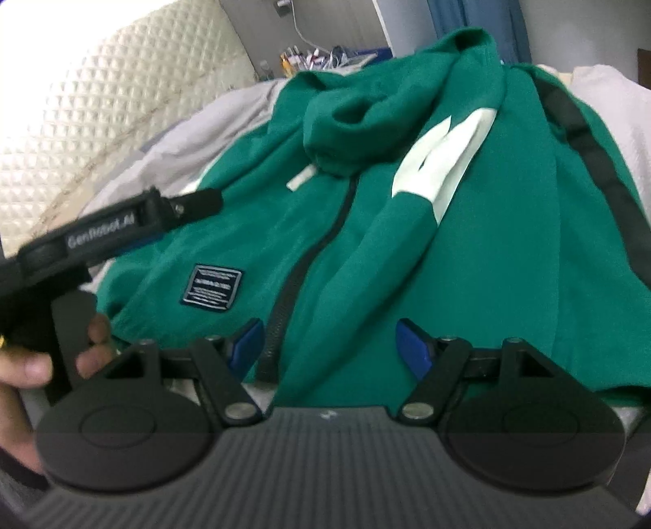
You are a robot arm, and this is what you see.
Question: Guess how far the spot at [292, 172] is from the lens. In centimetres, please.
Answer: About 39.1 cm

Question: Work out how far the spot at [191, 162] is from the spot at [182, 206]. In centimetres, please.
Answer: About 52.7 cm

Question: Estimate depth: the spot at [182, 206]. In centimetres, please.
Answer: About 14.1 cm

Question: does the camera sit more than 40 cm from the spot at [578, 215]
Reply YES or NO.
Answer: NO

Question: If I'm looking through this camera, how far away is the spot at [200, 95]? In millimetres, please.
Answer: About 893 mm

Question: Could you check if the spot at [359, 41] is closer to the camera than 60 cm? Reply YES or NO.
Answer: NO

